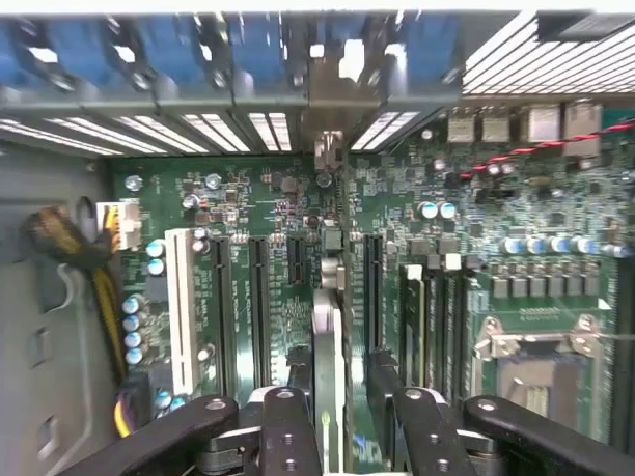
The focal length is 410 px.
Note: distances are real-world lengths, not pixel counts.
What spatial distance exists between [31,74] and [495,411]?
5.55 inches

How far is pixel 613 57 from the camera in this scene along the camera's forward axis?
0.135m

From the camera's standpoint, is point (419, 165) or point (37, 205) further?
point (419, 165)

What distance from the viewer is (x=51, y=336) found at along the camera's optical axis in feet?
0.560

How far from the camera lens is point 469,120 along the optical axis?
0.205 metres

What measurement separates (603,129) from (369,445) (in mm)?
216

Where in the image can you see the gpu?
[330,333]

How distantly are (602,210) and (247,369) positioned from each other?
216 mm

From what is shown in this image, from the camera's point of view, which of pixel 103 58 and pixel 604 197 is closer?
pixel 103 58

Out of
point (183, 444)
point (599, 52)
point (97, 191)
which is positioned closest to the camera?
point (183, 444)

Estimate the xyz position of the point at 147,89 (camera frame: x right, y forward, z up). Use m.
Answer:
(-0.045, 0.107, 0.039)

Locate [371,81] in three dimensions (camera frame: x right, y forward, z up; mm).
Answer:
(15, 111, 42)

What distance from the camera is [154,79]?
4.16 inches

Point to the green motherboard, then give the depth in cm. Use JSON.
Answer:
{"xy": [258, 197], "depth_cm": 21.9}

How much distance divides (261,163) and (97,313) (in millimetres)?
115

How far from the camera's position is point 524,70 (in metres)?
0.148

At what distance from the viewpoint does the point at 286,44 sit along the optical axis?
0.326ft

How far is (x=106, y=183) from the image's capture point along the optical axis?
0.705ft

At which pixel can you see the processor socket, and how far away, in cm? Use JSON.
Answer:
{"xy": [543, 374], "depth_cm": 23.0}

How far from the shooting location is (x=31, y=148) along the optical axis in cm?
15.9
